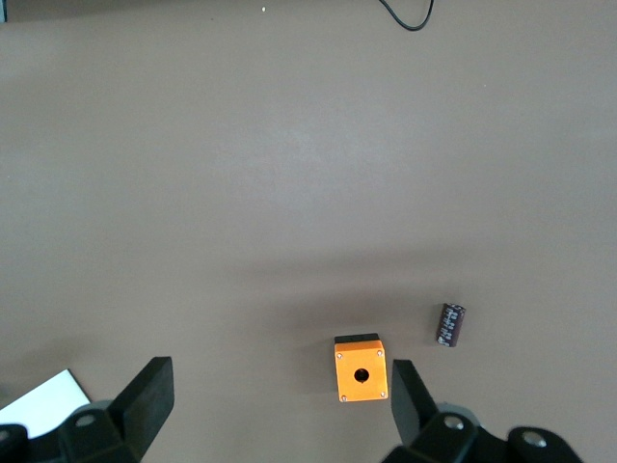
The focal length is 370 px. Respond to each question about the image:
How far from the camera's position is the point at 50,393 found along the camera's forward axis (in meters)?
0.58

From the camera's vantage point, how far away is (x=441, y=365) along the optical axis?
1.975 feet

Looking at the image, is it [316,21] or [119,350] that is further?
[119,350]

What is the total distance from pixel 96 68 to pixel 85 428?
2.053ft

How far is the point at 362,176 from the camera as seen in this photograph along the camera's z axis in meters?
0.58

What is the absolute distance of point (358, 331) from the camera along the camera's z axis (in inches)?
23.72

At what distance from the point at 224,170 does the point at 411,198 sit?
295 millimetres

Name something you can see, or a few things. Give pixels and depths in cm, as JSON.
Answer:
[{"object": "small dark cylinder", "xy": [451, 325], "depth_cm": 56.9}]

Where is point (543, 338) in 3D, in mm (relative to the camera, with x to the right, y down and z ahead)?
(371, 168, 590)

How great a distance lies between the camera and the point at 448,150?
568mm

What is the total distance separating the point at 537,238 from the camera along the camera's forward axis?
575mm

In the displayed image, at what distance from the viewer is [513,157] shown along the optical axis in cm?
56.5

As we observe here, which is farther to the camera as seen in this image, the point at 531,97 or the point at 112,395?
the point at 112,395

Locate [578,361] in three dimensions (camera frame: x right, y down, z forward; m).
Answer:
(0.429, 0.205, 0.591)

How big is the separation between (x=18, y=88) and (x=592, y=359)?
1.01m

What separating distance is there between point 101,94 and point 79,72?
47mm

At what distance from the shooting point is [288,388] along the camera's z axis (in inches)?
24.33
